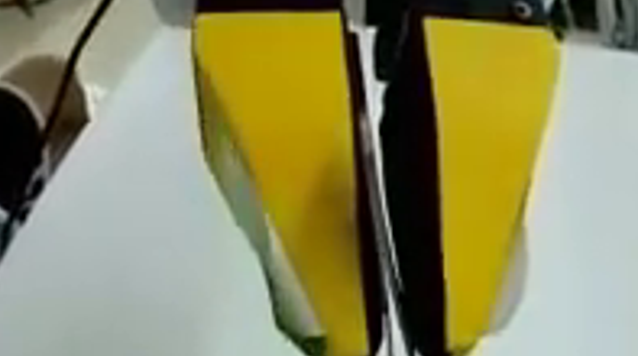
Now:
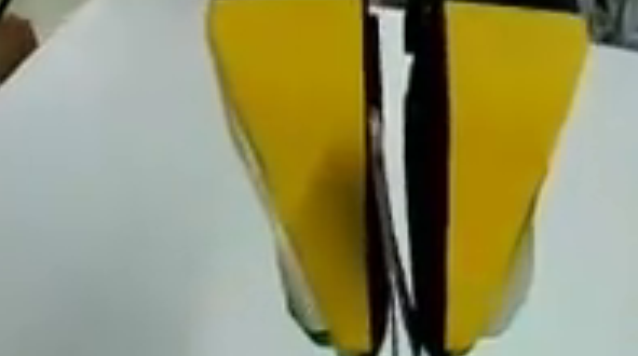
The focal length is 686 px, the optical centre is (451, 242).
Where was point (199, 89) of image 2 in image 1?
hidden
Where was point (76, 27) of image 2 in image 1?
[138, 76]
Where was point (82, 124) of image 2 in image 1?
[178, 165]
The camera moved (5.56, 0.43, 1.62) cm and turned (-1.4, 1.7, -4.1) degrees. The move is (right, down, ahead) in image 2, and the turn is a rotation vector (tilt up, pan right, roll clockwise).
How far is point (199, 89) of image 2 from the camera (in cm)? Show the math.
In image 1: hidden, so can't triangulate
Depth by eye ~ 48.1 cm
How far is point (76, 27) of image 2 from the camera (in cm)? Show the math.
In image 1: (138, 76)
Lens distortion: too large to triangulate
Depth by eye ~ 54.9 cm
